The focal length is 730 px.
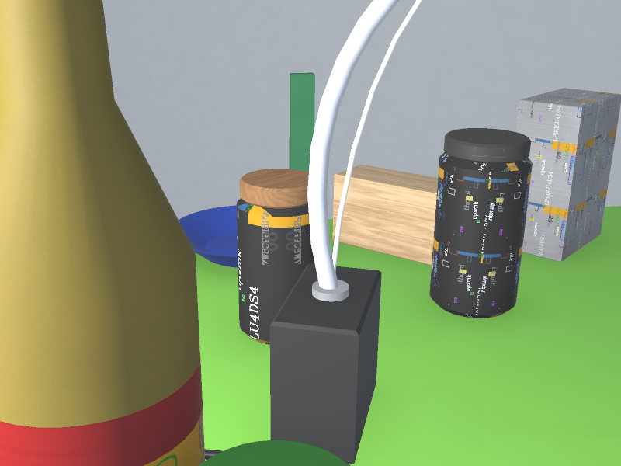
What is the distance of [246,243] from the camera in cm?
54.2

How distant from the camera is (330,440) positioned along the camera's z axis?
1.395 ft

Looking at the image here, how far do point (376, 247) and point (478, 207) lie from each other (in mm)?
194

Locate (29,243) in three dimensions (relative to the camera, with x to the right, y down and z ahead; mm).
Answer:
(-76, 3, 197)

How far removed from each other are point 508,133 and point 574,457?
272 mm

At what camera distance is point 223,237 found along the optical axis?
0.782 metres

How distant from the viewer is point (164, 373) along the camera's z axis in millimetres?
220

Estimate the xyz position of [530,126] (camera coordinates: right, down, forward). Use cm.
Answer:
(21.8, -10.6, 72.0)

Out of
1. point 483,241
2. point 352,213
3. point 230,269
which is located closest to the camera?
point 483,241

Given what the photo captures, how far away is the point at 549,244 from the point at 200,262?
353mm

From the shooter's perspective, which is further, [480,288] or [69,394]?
[480,288]

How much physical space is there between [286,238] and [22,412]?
1.090ft

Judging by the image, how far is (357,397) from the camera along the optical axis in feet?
1.362

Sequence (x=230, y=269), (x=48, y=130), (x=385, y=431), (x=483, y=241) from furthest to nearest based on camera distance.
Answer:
(x=230, y=269) > (x=483, y=241) > (x=385, y=431) > (x=48, y=130)

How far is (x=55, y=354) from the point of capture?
201 mm

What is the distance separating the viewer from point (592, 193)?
29.96 inches

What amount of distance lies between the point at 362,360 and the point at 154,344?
0.224 metres

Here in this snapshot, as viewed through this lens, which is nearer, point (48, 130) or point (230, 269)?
point (48, 130)

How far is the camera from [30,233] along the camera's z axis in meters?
0.198

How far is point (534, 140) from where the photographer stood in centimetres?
72.1

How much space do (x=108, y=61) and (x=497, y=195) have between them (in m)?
0.415

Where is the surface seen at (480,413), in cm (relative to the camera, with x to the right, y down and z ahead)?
(11.2, 12.0, 48.1)
